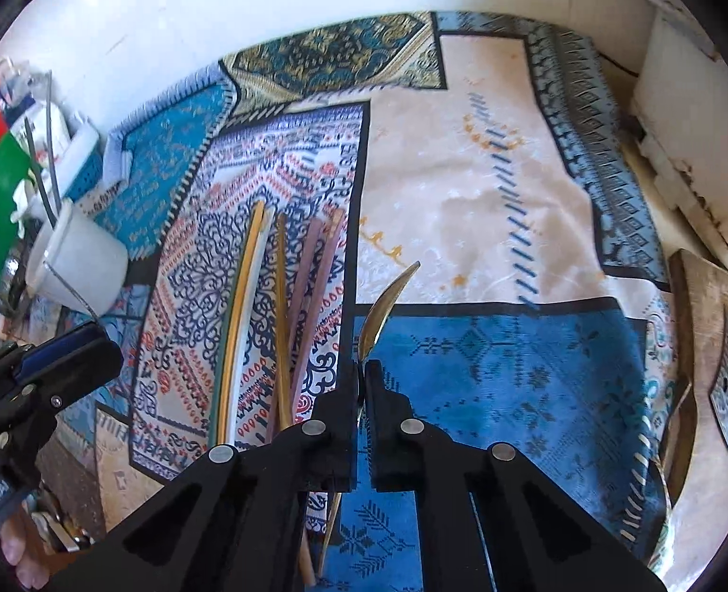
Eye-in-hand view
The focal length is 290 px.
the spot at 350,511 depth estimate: 5.0 inches
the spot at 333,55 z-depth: 9.3 inches
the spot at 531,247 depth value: 6.2 inches
